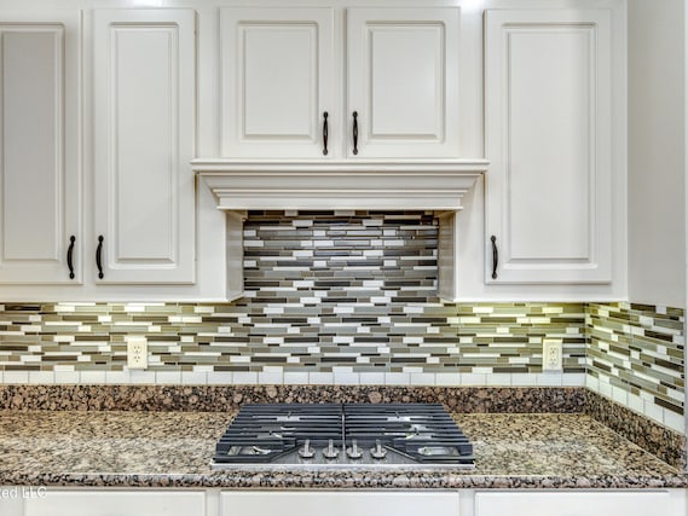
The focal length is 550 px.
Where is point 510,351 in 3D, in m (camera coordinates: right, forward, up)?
(0.62, 2.10, -0.35)

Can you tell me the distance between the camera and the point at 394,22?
1737 mm

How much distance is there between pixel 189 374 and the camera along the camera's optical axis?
2.06 m

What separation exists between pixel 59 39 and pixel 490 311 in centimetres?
174

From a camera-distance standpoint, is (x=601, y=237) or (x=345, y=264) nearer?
(x=601, y=237)

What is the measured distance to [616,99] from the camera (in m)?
1.77

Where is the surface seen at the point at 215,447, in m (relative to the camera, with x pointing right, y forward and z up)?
(-0.37, 1.59, -0.55)

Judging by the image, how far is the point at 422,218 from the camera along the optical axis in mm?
2082

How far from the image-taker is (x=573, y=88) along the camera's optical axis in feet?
5.79

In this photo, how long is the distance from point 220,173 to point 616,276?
4.18 ft

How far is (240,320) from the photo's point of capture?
81.7 inches

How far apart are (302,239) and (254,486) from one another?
913 millimetres

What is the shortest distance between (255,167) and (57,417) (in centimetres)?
117

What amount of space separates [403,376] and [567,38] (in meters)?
1.27

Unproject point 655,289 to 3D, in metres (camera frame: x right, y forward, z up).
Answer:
(0.90, 1.63, -0.09)

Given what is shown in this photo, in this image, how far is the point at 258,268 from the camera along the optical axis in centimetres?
207

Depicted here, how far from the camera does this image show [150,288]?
1747 mm

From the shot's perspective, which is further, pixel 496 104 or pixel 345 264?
pixel 345 264

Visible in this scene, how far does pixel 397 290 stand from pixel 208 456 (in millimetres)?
894

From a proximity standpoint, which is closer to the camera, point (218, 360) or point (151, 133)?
point (151, 133)

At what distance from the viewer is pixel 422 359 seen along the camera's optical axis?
2090mm
